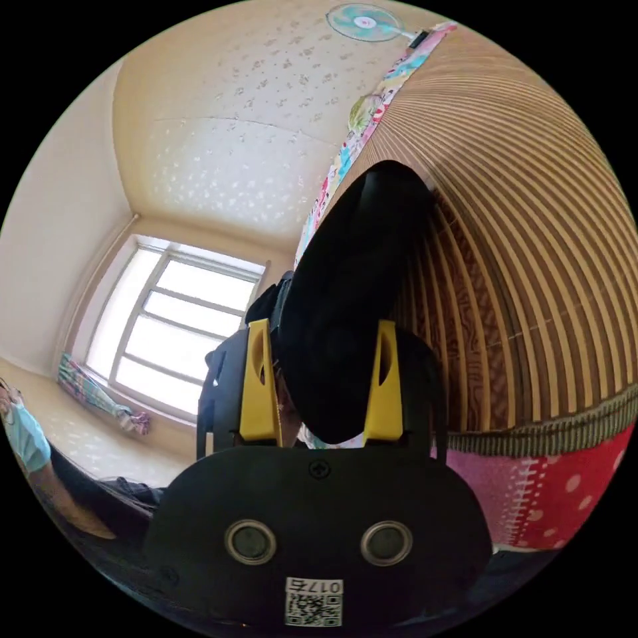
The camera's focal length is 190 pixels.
- Estimate how far from the lens the spot at column 268, row 205 is. (Unit: metres)
- around 1.52 m
- Need the farther of the spot at column 260, row 258 and the spot at column 484, row 358 from the camera.
- the spot at column 260, row 258
- Of the spot at column 440, row 324 and the spot at column 266, row 268, which has the smaller depth?
- the spot at column 440, row 324
- What is the Euclidean distance between the spot at column 268, row 205 and the spot at column 440, row 324? (Unit: metres)
- around 1.91 m
- Is the spot at column 316, row 193 further back in the scene than the spot at column 220, row 311? Yes or no?
- no
- how far is the spot at column 220, row 311 from the spot at column 266, row 268 in real life
(Unit: metres)
- around 0.68 m
